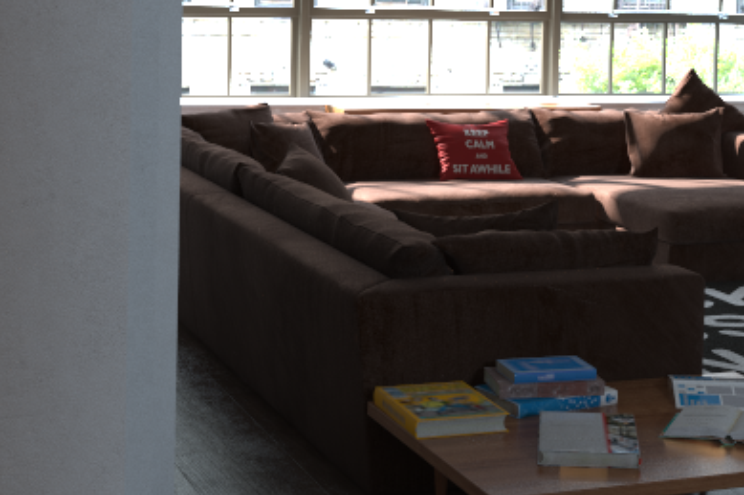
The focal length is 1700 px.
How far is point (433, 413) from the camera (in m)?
4.229
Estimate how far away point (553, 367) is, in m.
4.420
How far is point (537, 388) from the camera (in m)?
4.417
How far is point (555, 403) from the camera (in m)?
4.415
